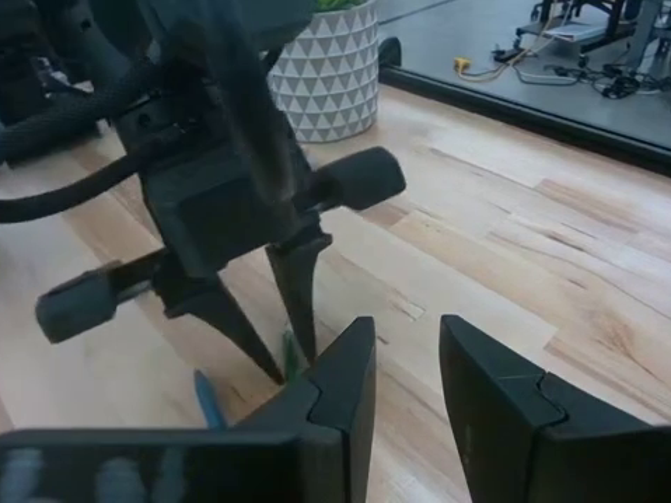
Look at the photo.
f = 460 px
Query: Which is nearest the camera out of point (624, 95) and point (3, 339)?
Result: point (3, 339)
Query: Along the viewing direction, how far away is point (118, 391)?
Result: 27.1 centimeters
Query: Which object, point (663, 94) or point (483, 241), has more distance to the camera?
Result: point (663, 94)
